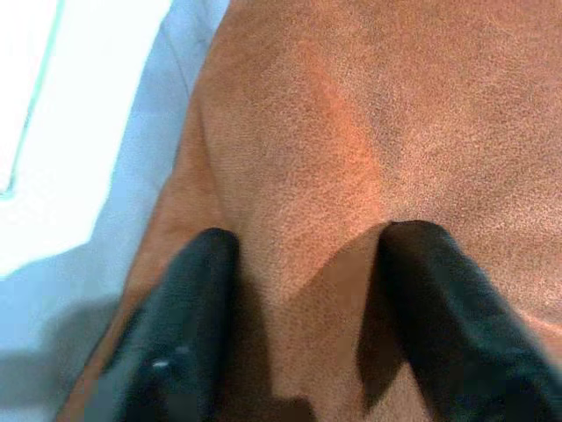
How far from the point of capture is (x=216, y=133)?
3.98 inches

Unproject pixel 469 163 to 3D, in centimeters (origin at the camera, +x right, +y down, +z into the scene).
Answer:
(5.2, -1.3, 10.0)

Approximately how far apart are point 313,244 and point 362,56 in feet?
0.19

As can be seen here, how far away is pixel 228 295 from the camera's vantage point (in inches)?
3.04

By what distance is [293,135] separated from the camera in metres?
0.09

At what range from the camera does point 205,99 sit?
10.7 centimetres

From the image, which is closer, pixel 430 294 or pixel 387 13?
pixel 430 294

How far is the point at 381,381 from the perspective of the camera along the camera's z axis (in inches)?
3.28

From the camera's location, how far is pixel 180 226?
0.10 m

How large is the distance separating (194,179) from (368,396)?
0.07 meters

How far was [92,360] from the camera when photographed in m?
0.10

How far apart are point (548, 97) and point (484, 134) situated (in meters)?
0.03

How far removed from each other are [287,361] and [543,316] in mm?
71

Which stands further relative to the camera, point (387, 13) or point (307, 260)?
point (387, 13)

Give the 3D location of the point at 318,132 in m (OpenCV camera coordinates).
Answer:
(0.008, -0.019, 0.087)

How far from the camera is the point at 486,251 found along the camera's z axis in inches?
3.79

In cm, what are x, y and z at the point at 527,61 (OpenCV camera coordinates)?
(7.4, -4.5, 10.8)

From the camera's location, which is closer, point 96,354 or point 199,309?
point 199,309

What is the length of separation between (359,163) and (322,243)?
0.079 feet

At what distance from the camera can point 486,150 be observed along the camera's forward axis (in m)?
0.10

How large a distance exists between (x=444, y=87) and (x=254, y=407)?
0.322 feet
